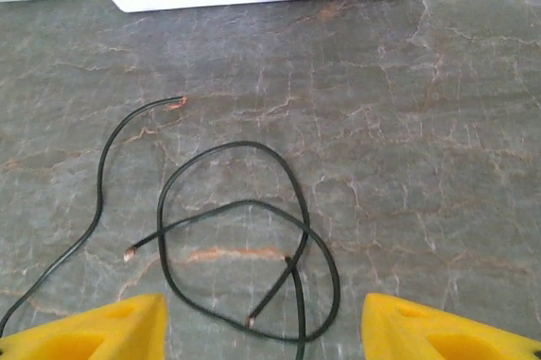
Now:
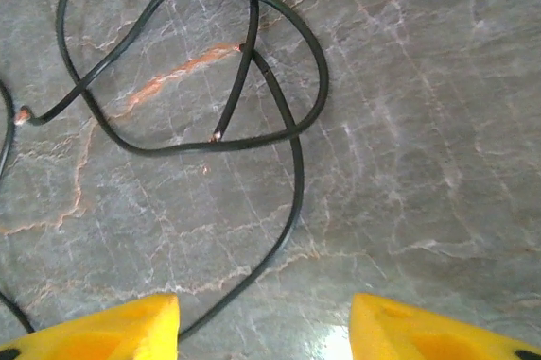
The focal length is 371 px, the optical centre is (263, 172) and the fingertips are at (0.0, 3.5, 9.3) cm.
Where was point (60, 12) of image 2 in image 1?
[173, 178]
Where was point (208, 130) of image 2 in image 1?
[240, 304]
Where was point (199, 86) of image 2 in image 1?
[245, 269]
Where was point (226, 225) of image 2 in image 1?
out of view
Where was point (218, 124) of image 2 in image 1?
[253, 311]
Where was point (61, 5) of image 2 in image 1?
[176, 174]
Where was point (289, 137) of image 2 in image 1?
[298, 343]
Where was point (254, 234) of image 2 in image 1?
out of view
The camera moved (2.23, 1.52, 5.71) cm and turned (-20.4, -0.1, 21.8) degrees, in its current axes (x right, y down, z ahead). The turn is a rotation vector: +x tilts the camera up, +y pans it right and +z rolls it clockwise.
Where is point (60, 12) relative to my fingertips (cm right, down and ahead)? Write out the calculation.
Match in image 1: (173, 178)
Lens distortion: small
With the camera's turn undone = (173, 178) rotated by (20.4, 0.1, -21.8) degrees = (153, 80)
Shift in x = 153 - 60 = 93 px
Pixels from centre = 153 - 263 = -110 px
Depth = (focal length * move right - pixels from centre * move ahead) / shift = (371 * 2.23 - (-110) * 5.71) / 93 = (827.33 - (-628.1)) / 93 = 1455.43 / 93 = 15.6 cm
Right of the camera: about -8.6 cm
Down from the camera: about -6.9 cm
From the fingertips = (right, down, depth) - fingertips = (-8.6, -6.9, 15.6) - (0.0, 3.5, 9.3) = (-8.6, -10.4, 6.3) cm
Is that point where the fingertips would close? no
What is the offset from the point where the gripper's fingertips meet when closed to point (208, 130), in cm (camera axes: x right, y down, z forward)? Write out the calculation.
Match in image 1: (240, 304)
Lens distortion: small
With the camera's turn undone = (240, 304) rotated by (20.4, 0.1, -21.8) degrees = (266, 169)
Shift in x = 266 - 208 = 58 px
Pixels from centre = 266 - 263 = 3 px
Depth = (focal length * move right - pixels from centre * move ahead) / shift = (371 * 2.23 - 3 * 5.71) / 58 = (827.33 - 17.13) / 58 = 810.2 / 58 = 14.0 cm
Right of the camera = (x - centre x) * depth / focal length = (208 - 263) * 14.0 / 371 = -2.1 cm
Down from the camera = (y - centre y) * depth / focal length = (130 - 172) * 14.0 / 371 = -1.6 cm
From the fingertips = (right, down, depth) - fingertips = (-2.1, -1.6, 14.0) - (0.0, 3.5, 9.3) = (-2.1, -5.1, 4.7) cm
Is that point where the fingertips would close? no
